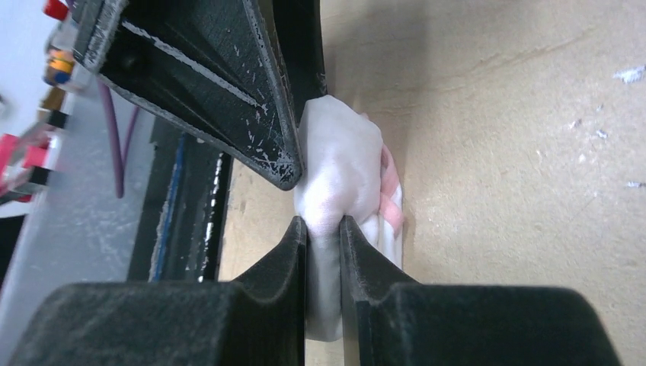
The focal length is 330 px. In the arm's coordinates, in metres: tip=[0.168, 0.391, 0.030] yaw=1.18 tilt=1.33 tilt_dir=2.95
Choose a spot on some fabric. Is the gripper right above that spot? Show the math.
Fabric: pixel (348, 184)
Spot straight below the gripper: (325, 222)
Offset right in the image ≈ 0.020 m
Offset up in the image ≈ 0.009 m
Image right, in the arm's axes = (cos(yaw), sin(yaw)) = (cos(1.18), sin(1.18)) = (0.381, 0.925)
Image up, in the arm's axes = (-sin(yaw), cos(yaw)) = (-0.925, 0.381)
Move = offset right * image right + offset up * image up = 0.020 * (0.381, 0.925) + 0.009 * (-0.925, 0.381) = (-0.001, 0.022) m
Target = tip + move = (0.168, 0.391) + (-0.001, 0.022) = (0.167, 0.413) m
Distance to move = sqrt((-0.001)^2 + 0.022^2) = 0.022 m
Lined up (within 0.02 m)? 0.022 >= 0.02, so no
